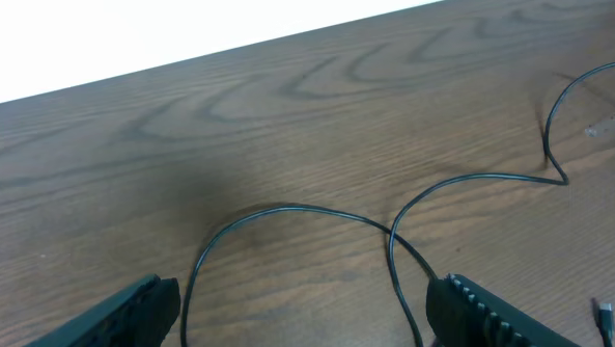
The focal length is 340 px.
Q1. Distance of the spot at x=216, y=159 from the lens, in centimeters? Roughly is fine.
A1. 39 cm

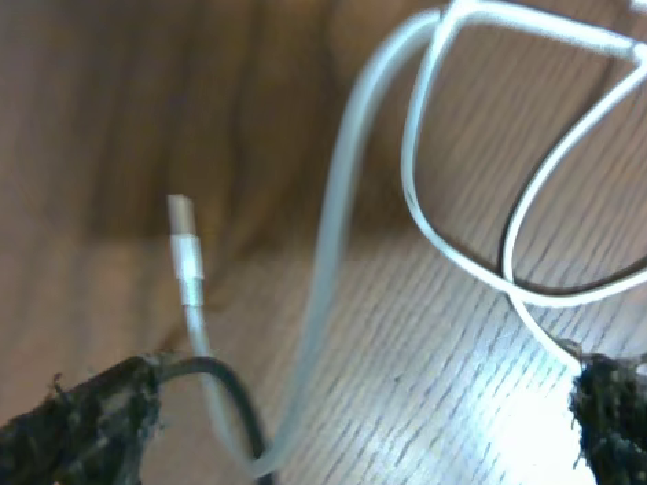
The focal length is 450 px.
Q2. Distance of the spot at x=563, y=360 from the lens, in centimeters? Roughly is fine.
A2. 15 cm

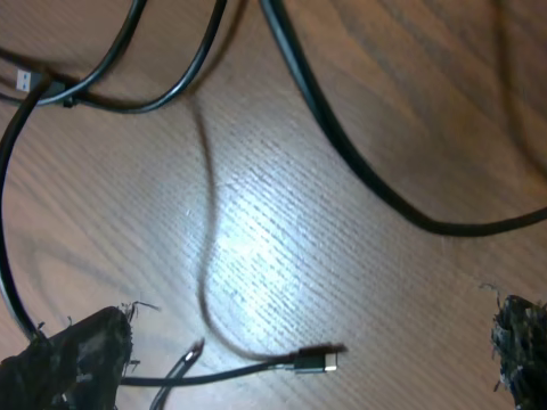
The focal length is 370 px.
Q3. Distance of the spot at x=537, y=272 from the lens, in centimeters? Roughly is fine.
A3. 16 cm

